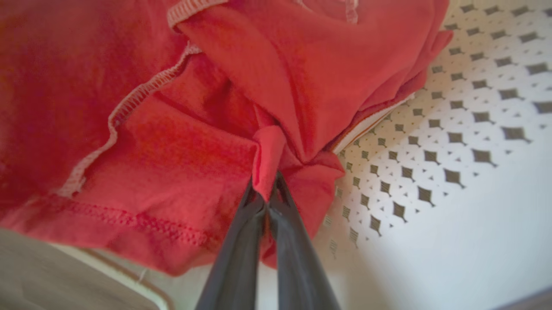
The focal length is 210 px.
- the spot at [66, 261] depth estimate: 406 mm
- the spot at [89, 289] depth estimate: 440 mm
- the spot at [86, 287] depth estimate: 440 mm
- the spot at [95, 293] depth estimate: 439 mm
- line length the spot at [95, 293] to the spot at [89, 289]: 17 mm
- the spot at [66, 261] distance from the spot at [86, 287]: 84 mm
